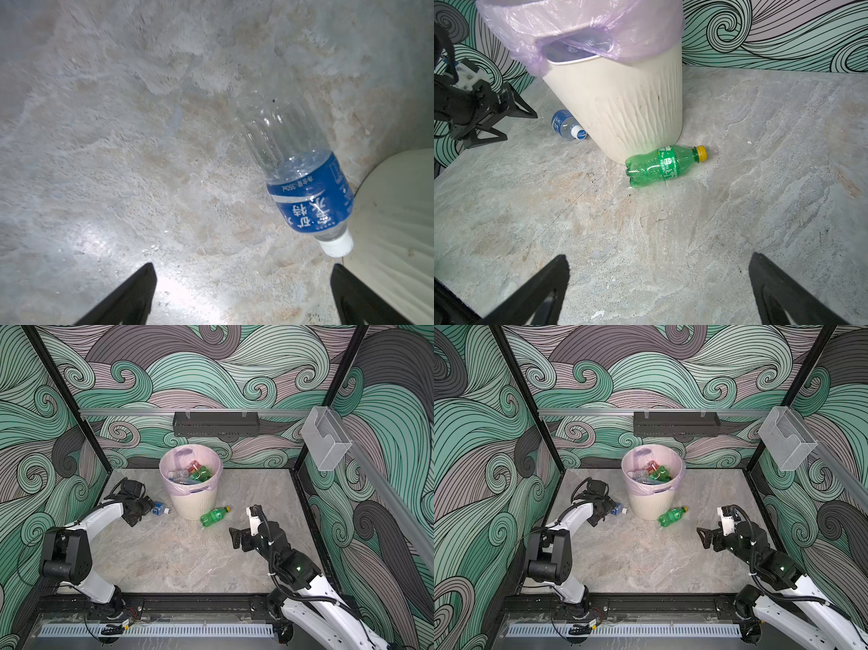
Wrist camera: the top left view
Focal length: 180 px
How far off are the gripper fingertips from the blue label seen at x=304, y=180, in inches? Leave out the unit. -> 3.0
